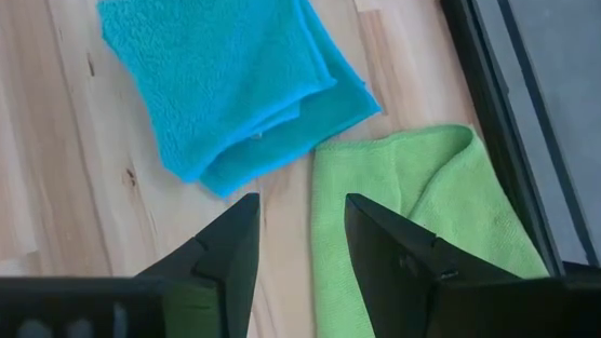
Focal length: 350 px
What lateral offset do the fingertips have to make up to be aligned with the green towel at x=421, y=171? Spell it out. right eleven centimetres
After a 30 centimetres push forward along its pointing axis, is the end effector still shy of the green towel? no
